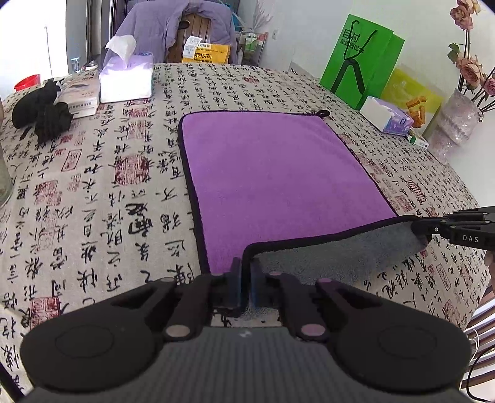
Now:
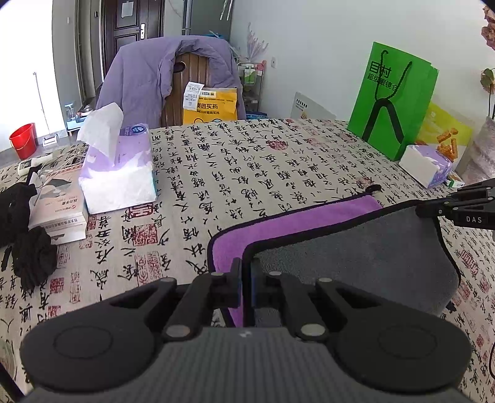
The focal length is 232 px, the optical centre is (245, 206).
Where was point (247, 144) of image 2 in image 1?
[227, 77]
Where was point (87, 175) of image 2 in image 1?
[106, 72]
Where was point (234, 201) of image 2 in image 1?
[206, 102]
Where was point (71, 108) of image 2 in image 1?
[77, 61]
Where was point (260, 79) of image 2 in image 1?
[260, 48]
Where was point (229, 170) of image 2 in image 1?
[208, 88]
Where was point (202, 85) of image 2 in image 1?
[200, 39]
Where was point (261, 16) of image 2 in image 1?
out of view
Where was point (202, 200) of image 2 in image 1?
[183, 99]
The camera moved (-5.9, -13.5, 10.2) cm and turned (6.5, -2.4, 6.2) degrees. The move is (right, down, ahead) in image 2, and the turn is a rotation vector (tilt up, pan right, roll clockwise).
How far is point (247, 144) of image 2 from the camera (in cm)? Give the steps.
Match in image 1: (227, 77)
Lens distortion: too large to triangulate
Estimated depth ≈ 44.7 cm
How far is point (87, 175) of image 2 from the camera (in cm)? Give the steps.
Match in image 1: (106, 72)
Lens distortion: too large to triangulate
Estimated depth ≈ 23.8 cm
